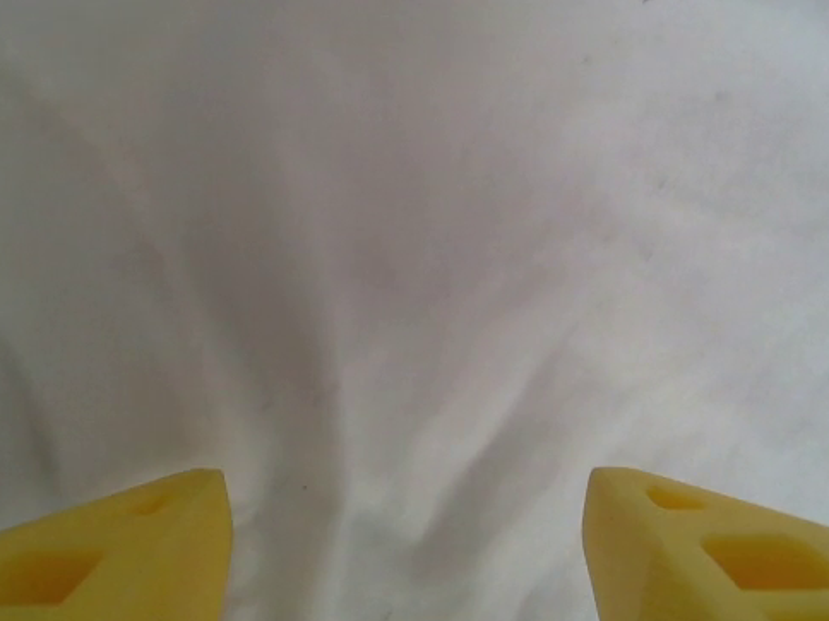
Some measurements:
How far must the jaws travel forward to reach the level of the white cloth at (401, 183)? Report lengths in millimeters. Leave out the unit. 45
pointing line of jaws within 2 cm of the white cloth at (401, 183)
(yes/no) No.
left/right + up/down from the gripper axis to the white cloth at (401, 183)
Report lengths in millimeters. left 1, up 31
